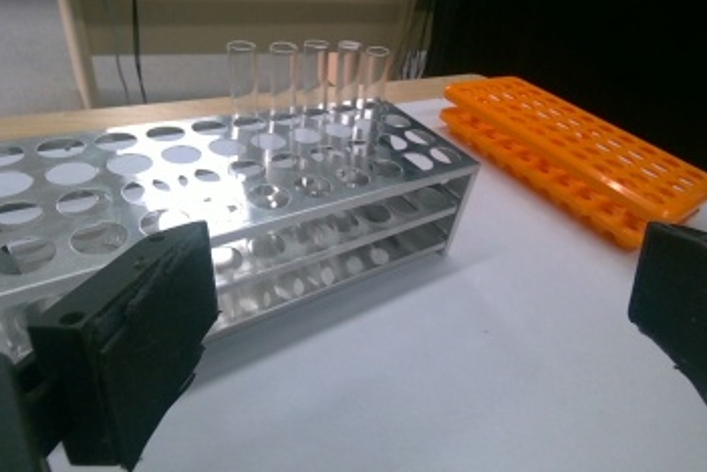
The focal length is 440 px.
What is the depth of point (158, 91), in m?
1.943
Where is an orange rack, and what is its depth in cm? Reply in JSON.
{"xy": [623, 184], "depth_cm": 34.5}
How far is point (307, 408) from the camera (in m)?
0.203
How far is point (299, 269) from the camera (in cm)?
23.3
